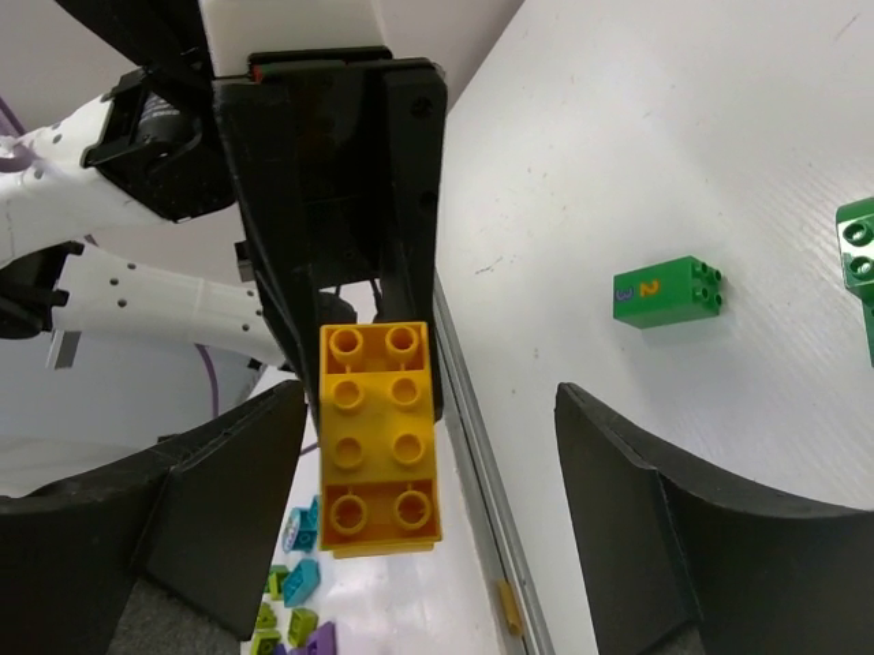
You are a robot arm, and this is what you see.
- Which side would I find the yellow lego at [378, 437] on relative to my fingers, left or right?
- Horizontally, the yellow lego at [378, 437] is offset from the gripper to the left.
